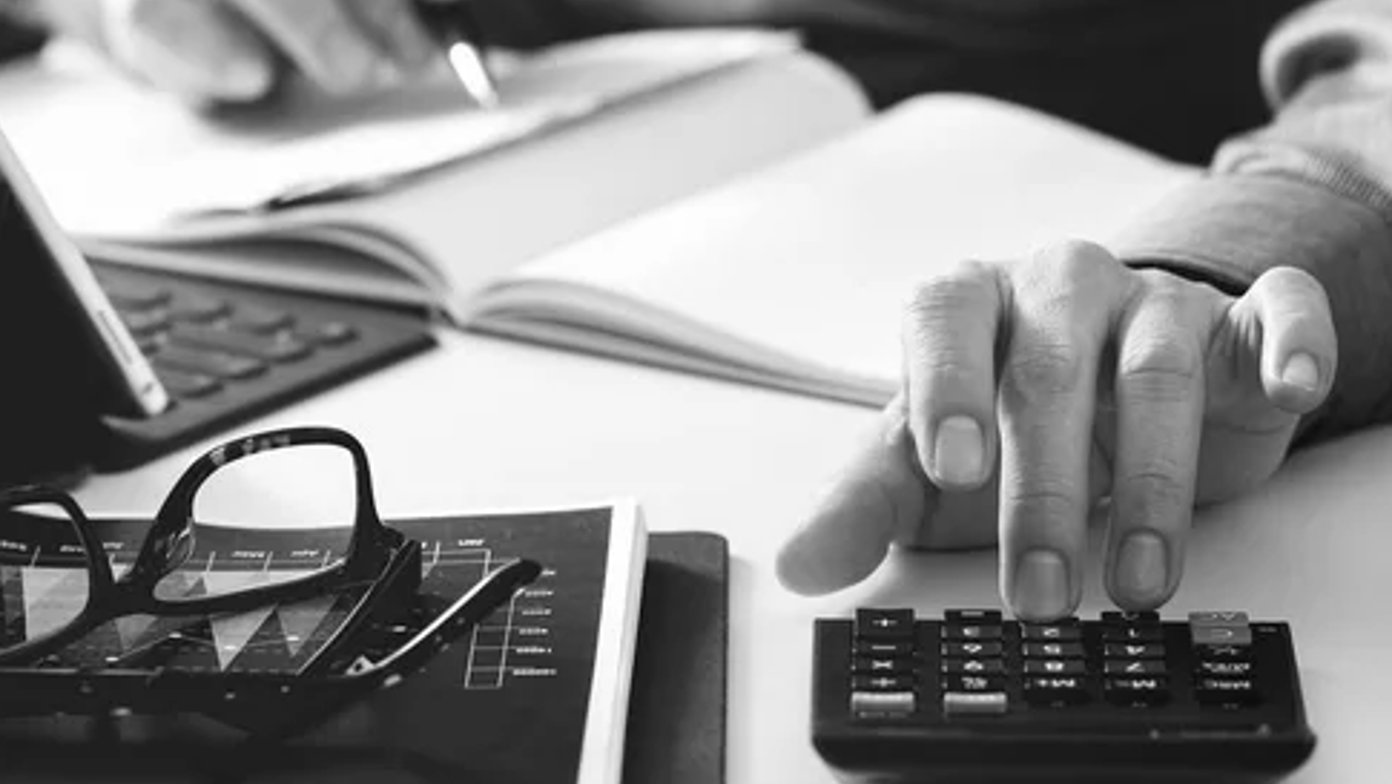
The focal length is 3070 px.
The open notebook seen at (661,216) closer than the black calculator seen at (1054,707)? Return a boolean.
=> false
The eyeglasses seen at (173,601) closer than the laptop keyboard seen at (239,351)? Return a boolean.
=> true
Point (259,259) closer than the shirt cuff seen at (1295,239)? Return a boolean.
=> false
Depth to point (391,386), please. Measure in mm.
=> 906 millimeters
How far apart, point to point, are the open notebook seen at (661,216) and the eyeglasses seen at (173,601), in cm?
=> 27.6 centimeters
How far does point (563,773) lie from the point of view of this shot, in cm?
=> 68.1 centimeters
